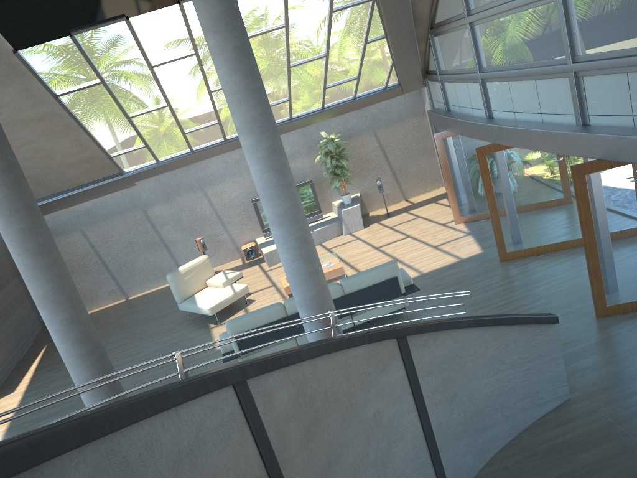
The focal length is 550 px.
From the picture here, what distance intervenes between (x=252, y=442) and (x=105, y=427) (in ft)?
3.79

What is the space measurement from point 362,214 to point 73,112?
758cm

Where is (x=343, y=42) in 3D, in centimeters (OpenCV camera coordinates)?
(45, -360, 1010)

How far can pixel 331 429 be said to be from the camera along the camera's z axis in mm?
3489

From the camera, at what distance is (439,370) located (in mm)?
4641

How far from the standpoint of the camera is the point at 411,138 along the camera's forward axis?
1422 centimetres

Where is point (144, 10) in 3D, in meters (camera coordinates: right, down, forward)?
(-2.38, -3.11, 7.53)

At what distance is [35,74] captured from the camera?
7.91 metres

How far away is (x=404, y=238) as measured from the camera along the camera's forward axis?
38.7 feet

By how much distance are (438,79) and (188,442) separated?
34.3 feet

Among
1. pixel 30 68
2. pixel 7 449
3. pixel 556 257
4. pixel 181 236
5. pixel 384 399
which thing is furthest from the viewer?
pixel 181 236

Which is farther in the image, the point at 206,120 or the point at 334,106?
the point at 334,106

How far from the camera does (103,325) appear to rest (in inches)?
484

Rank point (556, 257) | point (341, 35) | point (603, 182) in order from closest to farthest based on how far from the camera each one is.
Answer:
point (603, 182) < point (556, 257) < point (341, 35)

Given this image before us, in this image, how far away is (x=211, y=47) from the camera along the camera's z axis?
194 inches

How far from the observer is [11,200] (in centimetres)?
484

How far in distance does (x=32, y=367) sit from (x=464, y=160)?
9.67 meters

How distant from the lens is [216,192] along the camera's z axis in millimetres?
13588

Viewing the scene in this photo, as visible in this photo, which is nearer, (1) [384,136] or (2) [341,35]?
(2) [341,35]

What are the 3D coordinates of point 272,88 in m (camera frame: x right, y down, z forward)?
(-0.90, -2.94, 10.76)

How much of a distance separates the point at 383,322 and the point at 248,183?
650cm

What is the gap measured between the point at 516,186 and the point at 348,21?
4000 millimetres

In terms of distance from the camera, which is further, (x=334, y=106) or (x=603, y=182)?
(x=334, y=106)
